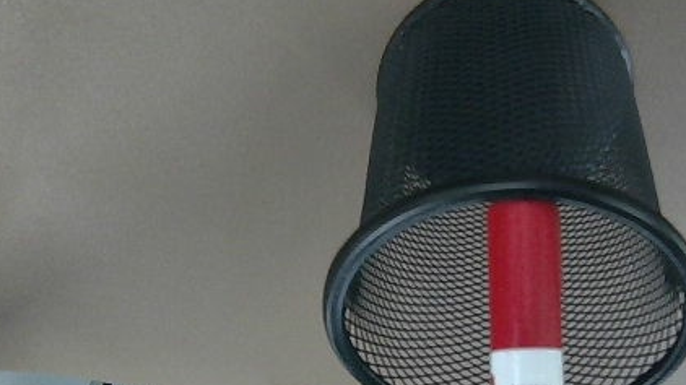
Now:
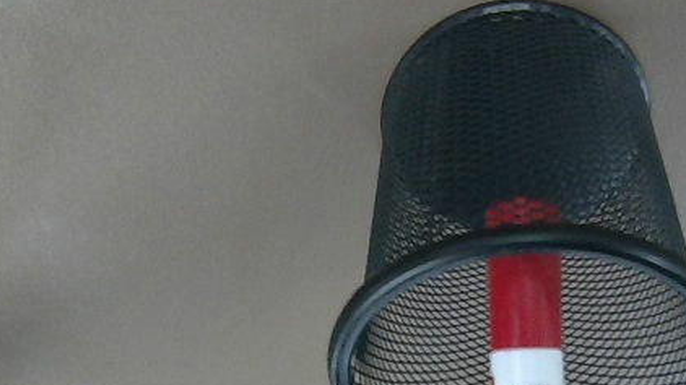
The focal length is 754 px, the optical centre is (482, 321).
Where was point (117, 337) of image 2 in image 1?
[121, 301]
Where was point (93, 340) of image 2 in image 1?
[98, 304]
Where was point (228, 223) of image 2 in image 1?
[219, 183]
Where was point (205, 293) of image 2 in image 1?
[202, 254]
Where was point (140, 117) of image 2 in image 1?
[130, 78]
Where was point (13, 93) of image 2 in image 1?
[9, 56]
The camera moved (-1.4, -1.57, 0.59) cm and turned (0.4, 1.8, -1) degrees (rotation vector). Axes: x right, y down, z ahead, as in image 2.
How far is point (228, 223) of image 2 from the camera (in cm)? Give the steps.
Match in image 1: (219, 183)
Lens distortion: small
With the camera's turn undone = (219, 183) rotated by (-0.4, -1.8, 1) degrees = (195, 182)
Disparity in y = 182 - 223 = -41 px
Pixels from centre = 182 - 321 = -139 px
Depth = (focal length * move down - pixels from centre * move ahead) / disparity = (754 * (-1.57) - (-139) * 0.59) / (-41) = (-1183.78 - (-82.01)) / (-41) = -1101.77 / (-41) = 26.9 cm
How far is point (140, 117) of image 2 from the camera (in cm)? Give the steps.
Match in image 1: (130, 78)
Lens distortion: small
With the camera's turn undone = (130, 78) rotated by (-0.4, -1.8, 1) degrees = (106, 74)
Disparity in y = 74 - 117 = -43 px
Pixels from centre = 74 - 321 = -247 px
Depth = (focal length * move down - pixels from centre * move ahead) / disparity = (754 * (-1.57) - (-247) * 0.59) / (-43) = (-1183.78 - (-145.73)) / (-43) = -1038.05 / (-43) = 24.1 cm
